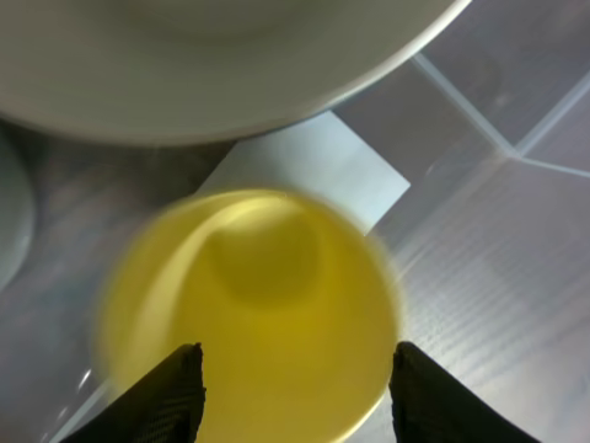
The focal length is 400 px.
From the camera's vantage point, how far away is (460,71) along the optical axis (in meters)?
0.177

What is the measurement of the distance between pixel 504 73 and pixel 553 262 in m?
0.093

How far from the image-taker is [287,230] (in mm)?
168

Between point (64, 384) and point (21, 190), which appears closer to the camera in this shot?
point (21, 190)

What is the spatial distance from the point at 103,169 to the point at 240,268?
0.076 m

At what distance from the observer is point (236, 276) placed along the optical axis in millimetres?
168

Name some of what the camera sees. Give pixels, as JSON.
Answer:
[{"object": "yellow cup", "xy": [248, 307]}]

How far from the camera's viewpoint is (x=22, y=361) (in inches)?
7.54

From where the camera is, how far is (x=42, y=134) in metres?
0.171

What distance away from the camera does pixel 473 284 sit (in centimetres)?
19.5

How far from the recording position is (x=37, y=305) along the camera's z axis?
18.7 cm

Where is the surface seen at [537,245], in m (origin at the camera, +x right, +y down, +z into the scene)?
(0.117, 0.012, 0.193)

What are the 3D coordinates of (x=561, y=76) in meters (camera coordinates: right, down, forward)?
(0.120, -0.065, 0.180)

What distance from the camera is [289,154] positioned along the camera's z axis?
0.177 m

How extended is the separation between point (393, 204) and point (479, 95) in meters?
0.062

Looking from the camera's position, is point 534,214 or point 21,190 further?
point 534,214

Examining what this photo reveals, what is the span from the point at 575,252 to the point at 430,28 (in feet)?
0.536
